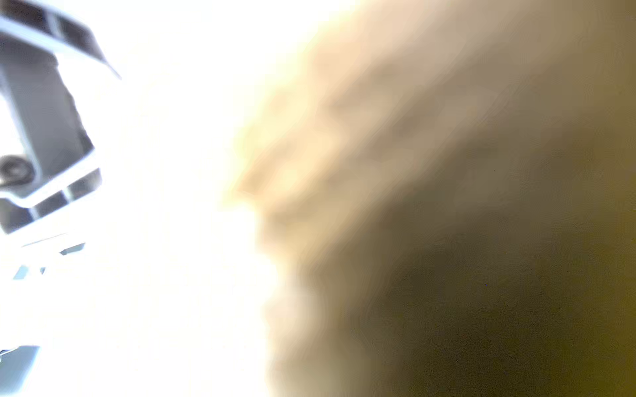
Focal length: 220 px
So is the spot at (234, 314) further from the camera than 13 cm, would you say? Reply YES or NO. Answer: NO
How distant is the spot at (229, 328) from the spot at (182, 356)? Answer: About 1.7 cm apart.
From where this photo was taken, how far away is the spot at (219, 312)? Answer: Roughly 9.0 cm from the viewpoint.
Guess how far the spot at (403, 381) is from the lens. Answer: The depth is 3.8 cm.
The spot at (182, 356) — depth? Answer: I'd say 7.9 cm.
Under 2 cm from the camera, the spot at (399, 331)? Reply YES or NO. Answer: NO
